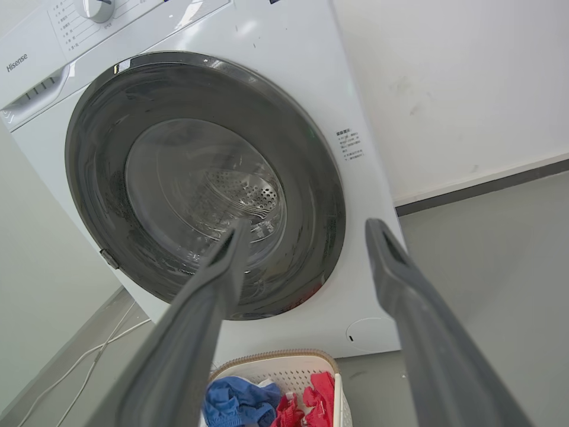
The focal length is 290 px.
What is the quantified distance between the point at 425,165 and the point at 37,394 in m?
1.638

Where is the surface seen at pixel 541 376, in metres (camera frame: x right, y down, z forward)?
(0.464, 0.297, 0.483)

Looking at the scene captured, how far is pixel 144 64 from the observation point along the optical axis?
389 millimetres

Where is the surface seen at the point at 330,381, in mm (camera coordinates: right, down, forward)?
(87, 319, 548)

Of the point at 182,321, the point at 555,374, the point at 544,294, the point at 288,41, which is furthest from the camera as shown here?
the point at 544,294

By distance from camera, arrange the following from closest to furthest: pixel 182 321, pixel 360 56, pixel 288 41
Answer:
pixel 182 321, pixel 288 41, pixel 360 56

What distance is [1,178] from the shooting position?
1.117m

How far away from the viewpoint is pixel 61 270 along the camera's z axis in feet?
4.070

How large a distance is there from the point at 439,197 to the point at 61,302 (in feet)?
5.054

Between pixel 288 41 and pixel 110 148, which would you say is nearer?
pixel 288 41

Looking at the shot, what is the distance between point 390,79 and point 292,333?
80.0 centimetres

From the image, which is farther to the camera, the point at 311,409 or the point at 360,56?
the point at 360,56

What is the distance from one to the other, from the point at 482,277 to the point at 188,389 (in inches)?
33.72

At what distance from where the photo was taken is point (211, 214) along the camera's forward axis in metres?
0.591

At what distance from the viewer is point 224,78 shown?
374mm

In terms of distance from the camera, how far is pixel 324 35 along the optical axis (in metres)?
0.364

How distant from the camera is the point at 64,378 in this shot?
1135mm

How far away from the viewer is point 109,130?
468 mm

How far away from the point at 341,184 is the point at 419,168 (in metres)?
0.723

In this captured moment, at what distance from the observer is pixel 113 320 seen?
136.9 centimetres

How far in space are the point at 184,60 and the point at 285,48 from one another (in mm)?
131

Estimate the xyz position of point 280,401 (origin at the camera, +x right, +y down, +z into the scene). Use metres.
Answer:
(-0.009, 0.389, 0.604)
